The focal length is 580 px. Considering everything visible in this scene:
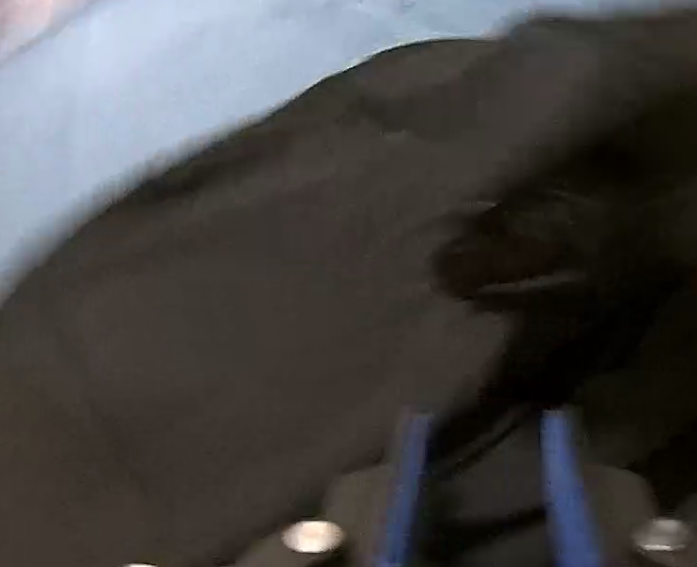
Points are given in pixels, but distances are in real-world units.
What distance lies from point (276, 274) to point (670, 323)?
0.124 metres

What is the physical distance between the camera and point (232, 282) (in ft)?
0.642

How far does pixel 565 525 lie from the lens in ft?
0.251

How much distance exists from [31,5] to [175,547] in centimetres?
137.2

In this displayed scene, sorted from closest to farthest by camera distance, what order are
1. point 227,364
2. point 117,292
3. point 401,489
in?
point 401,489, point 227,364, point 117,292

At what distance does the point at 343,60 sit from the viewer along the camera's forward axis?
0.371 metres

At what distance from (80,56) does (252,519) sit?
26.46 inches

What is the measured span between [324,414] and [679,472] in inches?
3.50

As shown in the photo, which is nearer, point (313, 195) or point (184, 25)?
point (313, 195)

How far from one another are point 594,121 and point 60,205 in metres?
0.290

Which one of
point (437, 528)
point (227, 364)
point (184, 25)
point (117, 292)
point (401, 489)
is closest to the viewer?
point (401, 489)

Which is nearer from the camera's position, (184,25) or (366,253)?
(366,253)

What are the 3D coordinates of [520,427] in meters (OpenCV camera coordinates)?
(0.041, 0.035, 0.134)

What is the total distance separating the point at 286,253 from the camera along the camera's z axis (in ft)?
0.661

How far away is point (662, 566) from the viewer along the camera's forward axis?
0.061m

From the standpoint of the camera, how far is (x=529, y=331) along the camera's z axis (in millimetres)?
146

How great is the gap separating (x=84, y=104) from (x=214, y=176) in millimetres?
291

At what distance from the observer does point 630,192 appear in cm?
17.7

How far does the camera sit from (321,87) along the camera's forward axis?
0.285 m

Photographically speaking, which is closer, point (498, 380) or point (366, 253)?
point (498, 380)

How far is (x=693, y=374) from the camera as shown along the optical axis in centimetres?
12.8

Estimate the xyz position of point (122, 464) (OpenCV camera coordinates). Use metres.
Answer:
(-0.067, 0.050, 0.153)

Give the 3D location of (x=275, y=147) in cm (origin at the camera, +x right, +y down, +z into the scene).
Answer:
(-3.4, -6.0, 25.7)
